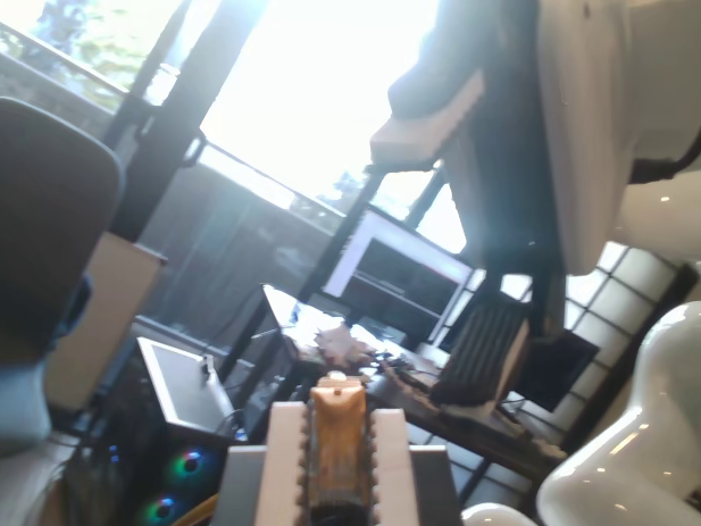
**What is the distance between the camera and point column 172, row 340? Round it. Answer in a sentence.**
The camera is 3.1 metres from point column 172, row 340.

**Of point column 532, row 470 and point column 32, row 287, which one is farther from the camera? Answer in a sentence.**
Point column 532, row 470 is farther.

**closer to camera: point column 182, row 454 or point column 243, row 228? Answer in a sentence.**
Pretty sure it's point column 182, row 454.

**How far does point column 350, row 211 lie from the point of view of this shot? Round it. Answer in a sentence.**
The camera is 3.2 metres from point column 350, row 211.

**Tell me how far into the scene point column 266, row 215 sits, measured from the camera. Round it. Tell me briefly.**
Looks like 3.1 metres.

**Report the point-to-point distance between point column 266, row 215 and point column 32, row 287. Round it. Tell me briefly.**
approx 1.6 metres

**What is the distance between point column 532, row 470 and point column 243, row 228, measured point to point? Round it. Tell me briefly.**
~1.6 metres

